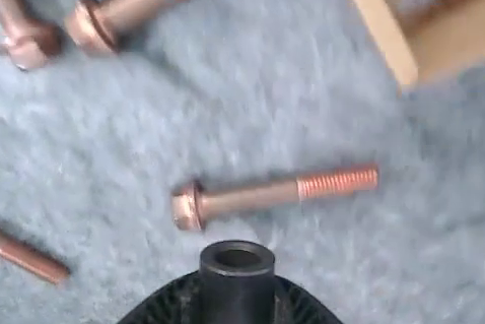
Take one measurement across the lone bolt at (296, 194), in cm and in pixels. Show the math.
True size ≈ 7.5 cm
Edges: (171, 208), (376, 186)
Size in the image = √((376 − 171)² + (208 − 186)²) = 206 px
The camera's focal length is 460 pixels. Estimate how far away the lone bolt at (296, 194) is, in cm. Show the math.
Depth = focal length × true size / size in the image = 460 × 7.5 / 206 = 16.7 cm
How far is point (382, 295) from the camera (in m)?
0.18
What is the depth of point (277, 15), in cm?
14.4
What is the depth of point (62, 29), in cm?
15.1
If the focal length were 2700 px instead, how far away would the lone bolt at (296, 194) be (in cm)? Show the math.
Depth = focal length × true size / size in the image = 2700 × 7.5 / 206 = 98.3 cm
